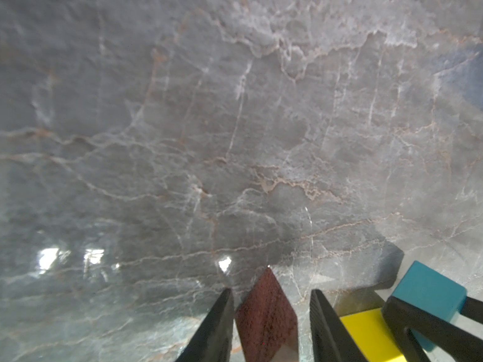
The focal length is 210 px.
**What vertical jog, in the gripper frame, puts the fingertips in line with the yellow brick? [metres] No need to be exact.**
Down 0.04 m

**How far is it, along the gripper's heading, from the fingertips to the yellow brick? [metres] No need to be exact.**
Approx. 0.01 m

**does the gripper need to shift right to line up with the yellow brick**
Yep

